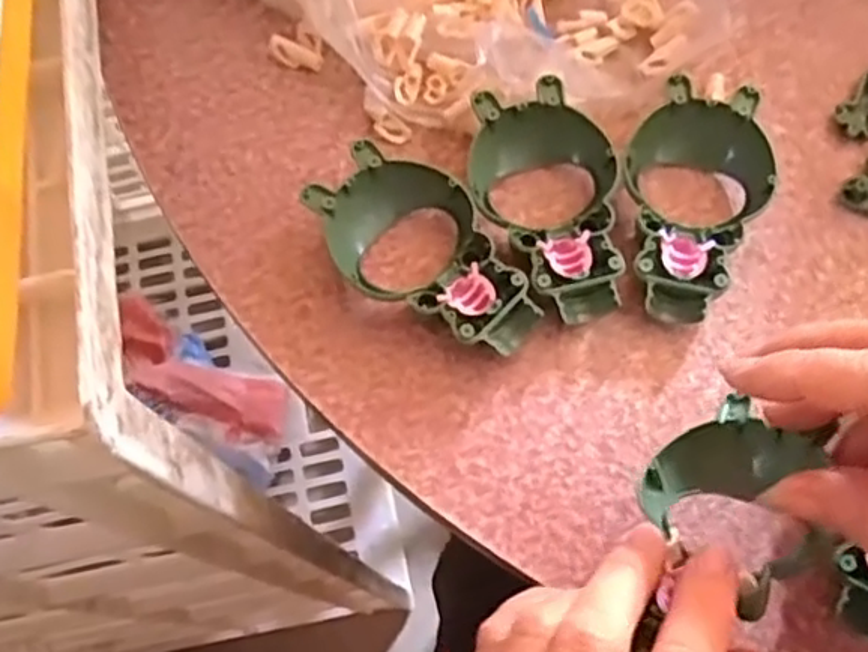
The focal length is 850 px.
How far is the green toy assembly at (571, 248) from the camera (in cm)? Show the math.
Edges: (490, 91), (568, 325)
Real size ~ 10.1 cm
Size in the image = sqrt((568 - 490)**2 + (325 - 91)**2) = 247 px
Distance from the camera = focal length * real size / size in the image = 850 * 10.1 / 247 = 34.8 cm
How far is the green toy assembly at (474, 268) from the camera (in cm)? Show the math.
Edges: (300, 197), (543, 312)
Real size ~ 10.9 cm
Size in the image = sqrt((543 - 300)**2 + (312 - 197)**2) = 269 px
Distance from the camera = focal length * real size / size in the image = 850 * 10.9 / 269 = 34.4 cm
